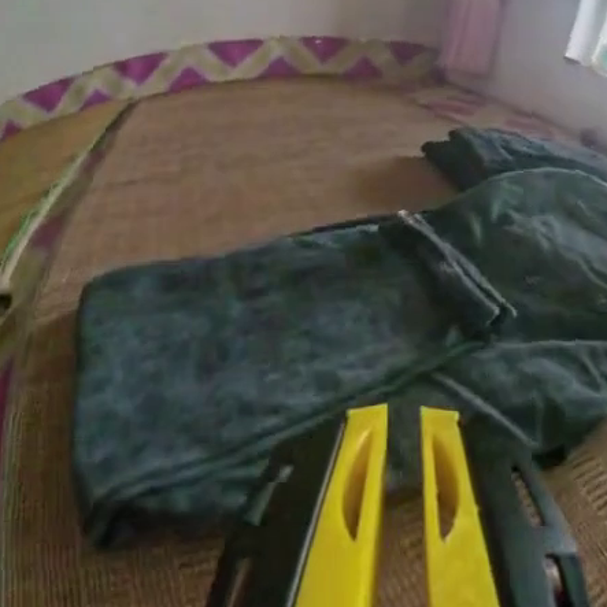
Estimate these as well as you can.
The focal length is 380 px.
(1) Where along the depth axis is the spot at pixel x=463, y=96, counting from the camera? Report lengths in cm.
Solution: 157 cm
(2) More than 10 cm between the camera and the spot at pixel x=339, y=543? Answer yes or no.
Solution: No
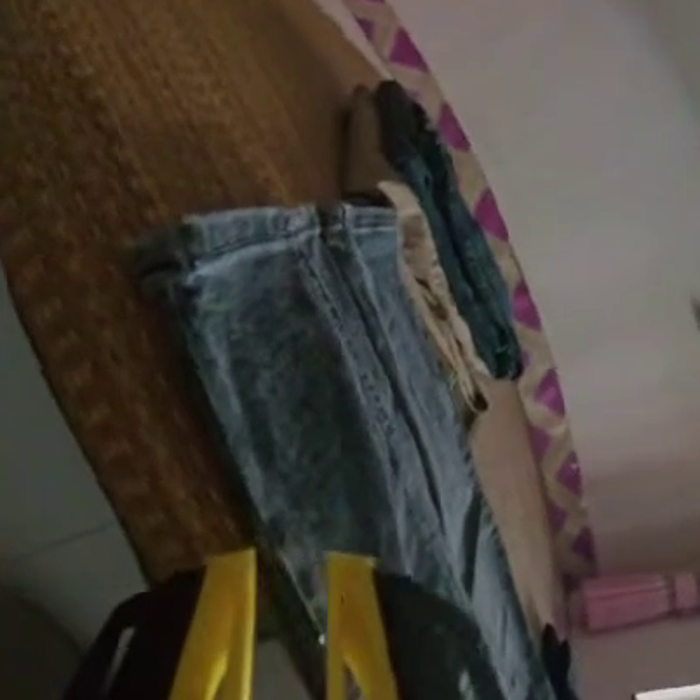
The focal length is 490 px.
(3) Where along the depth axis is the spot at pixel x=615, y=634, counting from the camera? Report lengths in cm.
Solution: 203 cm
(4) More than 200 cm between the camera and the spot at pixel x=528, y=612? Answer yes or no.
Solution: No
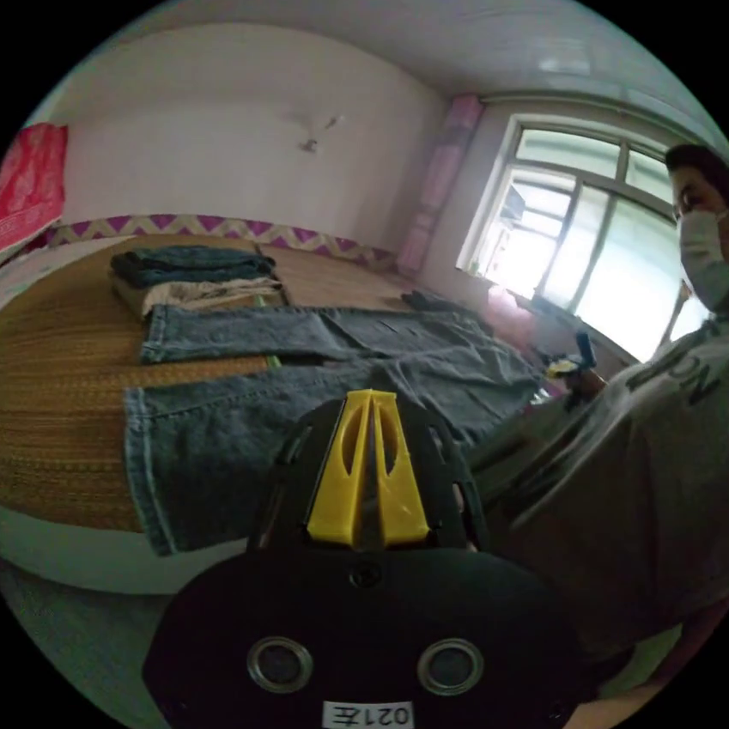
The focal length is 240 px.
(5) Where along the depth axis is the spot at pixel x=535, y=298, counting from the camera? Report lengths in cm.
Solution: 166 cm
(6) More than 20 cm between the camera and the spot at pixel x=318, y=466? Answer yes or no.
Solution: No
